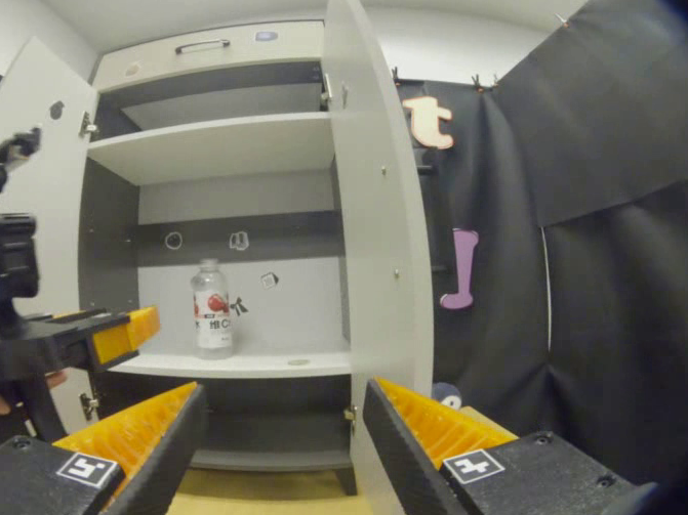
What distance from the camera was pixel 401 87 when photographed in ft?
3.81

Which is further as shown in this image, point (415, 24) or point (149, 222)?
point (415, 24)

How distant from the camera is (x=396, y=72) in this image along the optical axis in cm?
115.6

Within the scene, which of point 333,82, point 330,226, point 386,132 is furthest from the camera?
point 330,226

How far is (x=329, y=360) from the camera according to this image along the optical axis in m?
0.53

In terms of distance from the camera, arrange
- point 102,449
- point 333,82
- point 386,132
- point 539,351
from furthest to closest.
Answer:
1. point 539,351
2. point 333,82
3. point 386,132
4. point 102,449

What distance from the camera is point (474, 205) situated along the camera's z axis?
42.18 inches

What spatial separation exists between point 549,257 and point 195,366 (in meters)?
1.12

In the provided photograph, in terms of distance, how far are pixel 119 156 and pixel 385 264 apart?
0.56m

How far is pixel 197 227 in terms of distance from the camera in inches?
29.58

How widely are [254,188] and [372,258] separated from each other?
533 mm

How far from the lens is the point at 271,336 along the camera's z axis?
0.76 meters

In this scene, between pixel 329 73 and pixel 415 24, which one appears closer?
pixel 329 73

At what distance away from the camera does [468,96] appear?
1159 millimetres

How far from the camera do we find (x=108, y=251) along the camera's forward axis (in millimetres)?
558

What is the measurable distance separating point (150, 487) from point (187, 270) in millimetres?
760

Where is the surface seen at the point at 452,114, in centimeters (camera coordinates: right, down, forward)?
(45.2, -62.2, 113.0)

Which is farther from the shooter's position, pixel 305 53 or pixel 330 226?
pixel 330 226

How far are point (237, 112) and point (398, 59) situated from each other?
37.03 inches

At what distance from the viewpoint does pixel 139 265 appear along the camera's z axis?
71.9 centimetres

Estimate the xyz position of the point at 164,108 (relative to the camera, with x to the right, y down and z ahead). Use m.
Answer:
(-0.386, -0.392, 0.589)

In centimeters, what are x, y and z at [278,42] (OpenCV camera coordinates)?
(-10.2, -48.0, 50.7)

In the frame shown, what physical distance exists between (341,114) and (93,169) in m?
0.49
